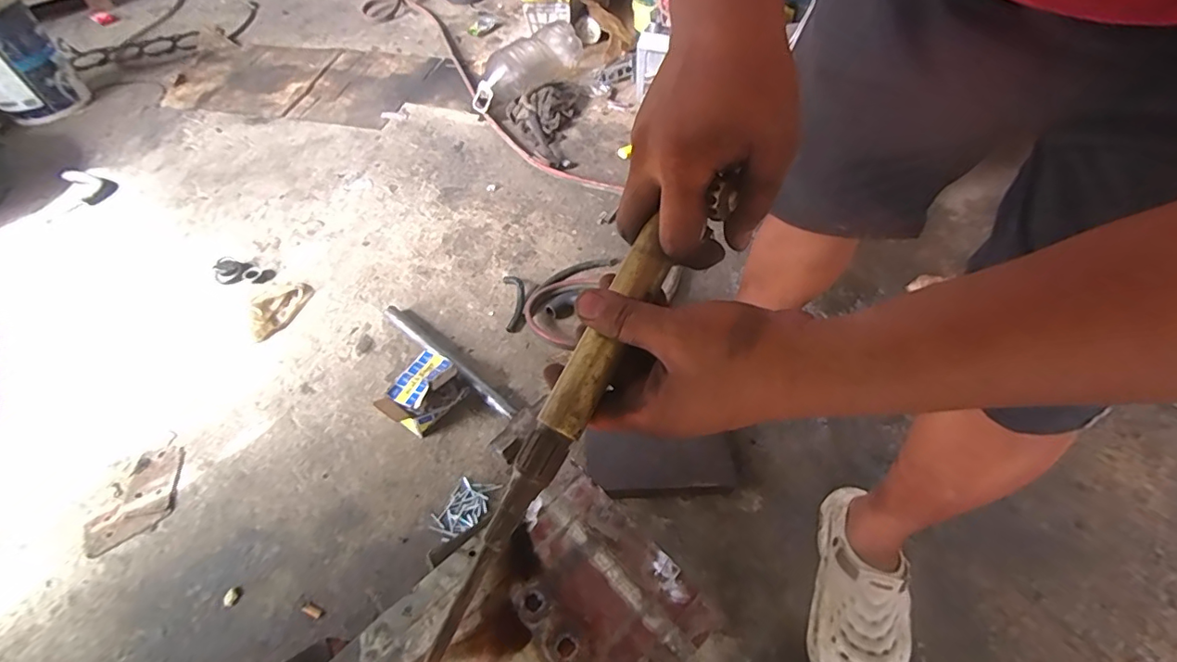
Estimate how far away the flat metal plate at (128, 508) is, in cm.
95.1
